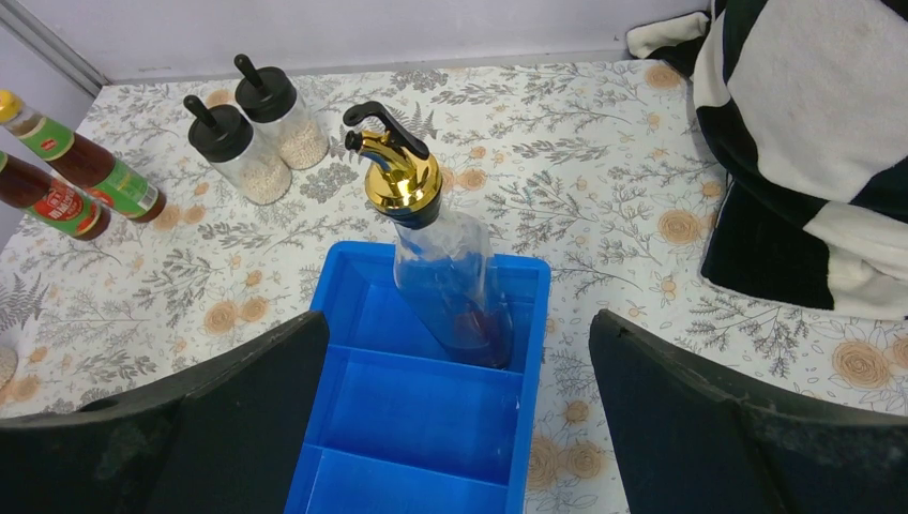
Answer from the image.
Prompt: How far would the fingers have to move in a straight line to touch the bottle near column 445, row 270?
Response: 109 mm

